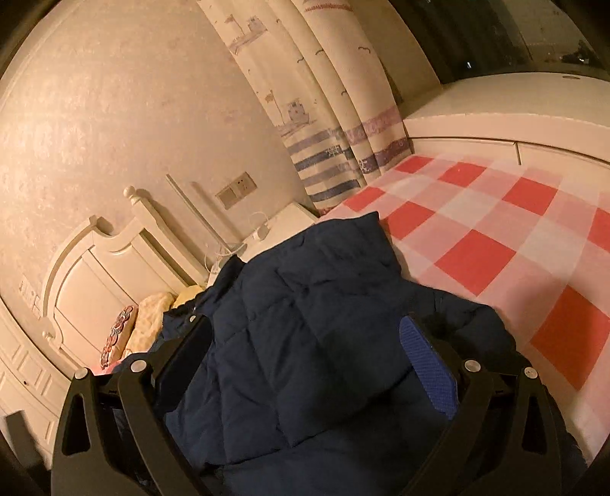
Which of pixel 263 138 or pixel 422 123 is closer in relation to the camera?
pixel 422 123

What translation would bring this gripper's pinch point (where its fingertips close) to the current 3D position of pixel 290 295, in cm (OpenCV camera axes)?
(-1.6, 0.1, 7.0)

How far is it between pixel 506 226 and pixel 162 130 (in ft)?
3.617

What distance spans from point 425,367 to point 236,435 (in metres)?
0.116

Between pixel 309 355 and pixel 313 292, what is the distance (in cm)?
5.7

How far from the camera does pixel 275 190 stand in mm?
993

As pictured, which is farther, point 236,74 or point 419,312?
point 236,74

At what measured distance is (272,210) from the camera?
1022 mm

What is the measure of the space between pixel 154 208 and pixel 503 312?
3.672ft

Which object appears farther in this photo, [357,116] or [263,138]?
[263,138]

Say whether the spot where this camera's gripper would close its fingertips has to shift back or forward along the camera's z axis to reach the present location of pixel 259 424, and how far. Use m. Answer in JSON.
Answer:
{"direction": "back", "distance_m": 0.021}

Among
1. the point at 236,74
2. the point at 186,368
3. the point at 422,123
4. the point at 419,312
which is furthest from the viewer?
the point at 236,74

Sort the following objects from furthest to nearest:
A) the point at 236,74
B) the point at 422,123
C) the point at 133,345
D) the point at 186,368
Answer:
the point at 236,74 > the point at 133,345 > the point at 422,123 > the point at 186,368

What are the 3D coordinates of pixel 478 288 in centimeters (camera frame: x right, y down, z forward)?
(12.3, 2.7, 13.5)

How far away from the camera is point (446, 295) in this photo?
13.3cm

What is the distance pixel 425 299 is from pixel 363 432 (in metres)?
0.090

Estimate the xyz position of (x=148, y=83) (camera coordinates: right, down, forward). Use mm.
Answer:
(-687, -724, 637)

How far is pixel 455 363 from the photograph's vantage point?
64 mm

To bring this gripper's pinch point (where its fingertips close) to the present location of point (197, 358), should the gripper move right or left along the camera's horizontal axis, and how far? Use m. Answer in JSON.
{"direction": "left", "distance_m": 0.048}

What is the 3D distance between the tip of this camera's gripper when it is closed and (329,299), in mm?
40

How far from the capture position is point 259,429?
0.104 meters

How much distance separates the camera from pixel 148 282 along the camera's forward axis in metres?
0.927

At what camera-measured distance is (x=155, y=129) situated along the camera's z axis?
74.0 centimetres

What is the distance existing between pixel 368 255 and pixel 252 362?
126 millimetres

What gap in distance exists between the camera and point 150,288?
93.7 cm

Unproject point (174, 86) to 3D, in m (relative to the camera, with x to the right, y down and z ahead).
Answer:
(-0.564, -0.695, 0.688)

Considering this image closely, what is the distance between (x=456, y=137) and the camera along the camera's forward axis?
0.874 feet
